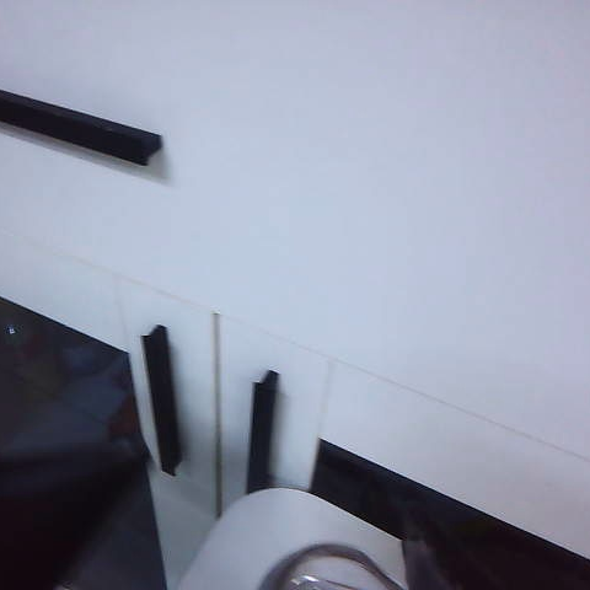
Horizontally, the black drawer handle at (97, 134) is offset from the gripper to the left.
Only counting the approach direction, the black drawer handle at (97, 134) is forward of the fingertip plane by 18.9 cm.
In the gripper's camera frame, the direction toward the black drawer handle at (97, 134) is up.
